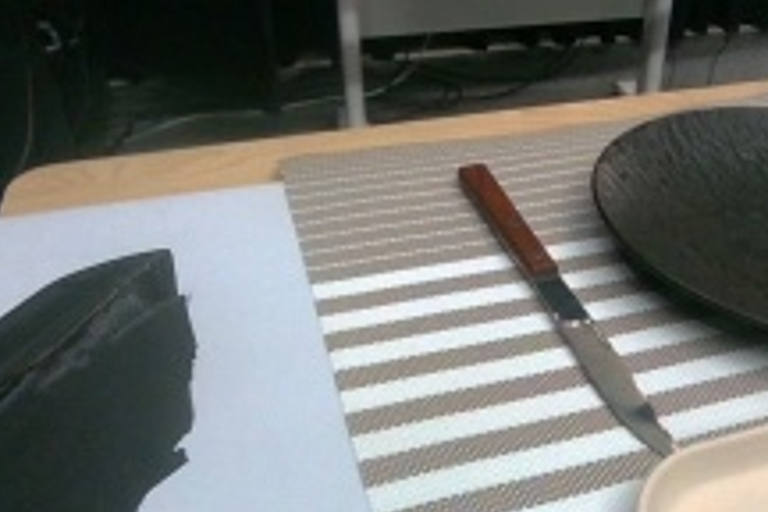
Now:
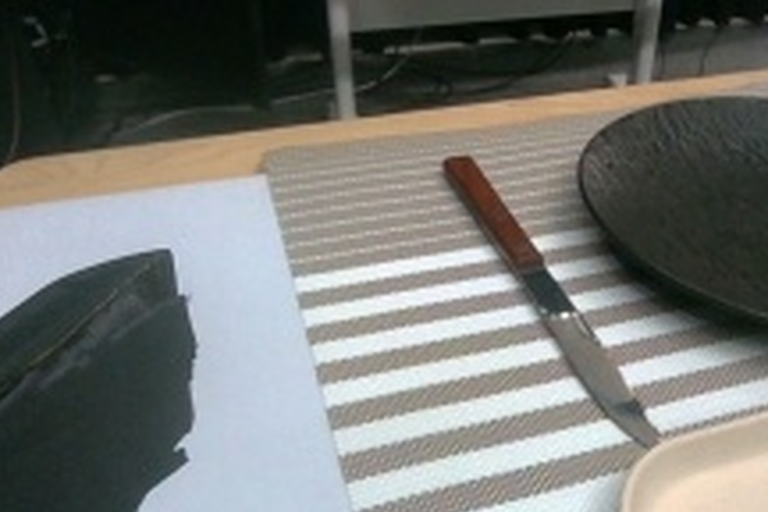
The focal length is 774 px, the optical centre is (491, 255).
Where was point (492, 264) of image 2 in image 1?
[507, 272]
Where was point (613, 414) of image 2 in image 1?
[628, 421]
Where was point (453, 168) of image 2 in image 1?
[467, 176]
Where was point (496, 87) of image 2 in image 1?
[504, 93]
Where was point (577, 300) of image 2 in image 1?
[592, 308]
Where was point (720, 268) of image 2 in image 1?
[733, 277]
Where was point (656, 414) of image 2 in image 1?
[670, 422]
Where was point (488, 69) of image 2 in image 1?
[497, 75]
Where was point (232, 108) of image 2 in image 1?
[243, 113]
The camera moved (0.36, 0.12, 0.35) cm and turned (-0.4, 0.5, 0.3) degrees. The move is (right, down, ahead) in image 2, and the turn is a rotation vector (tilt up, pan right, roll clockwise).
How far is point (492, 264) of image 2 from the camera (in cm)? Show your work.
In image 1: (507, 272)
Lens distortion: small
Corrected for the turn = (507, 272) rotated by (0.4, -0.5, -0.3) degrees = (500, 267)
Disparity in x = 500 - 492 = 8 px, too small to triangulate
Depth by eye: about 33.2 cm
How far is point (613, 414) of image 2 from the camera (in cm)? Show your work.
In image 1: (628, 421)
Lens distortion: small
Corrected for the turn = (628, 421) rotated by (0.4, -0.5, -0.3) degrees = (622, 414)
Disparity in x = 622 - 613 = 9 px, too small to triangulate
Depth by eye: about 26.1 cm
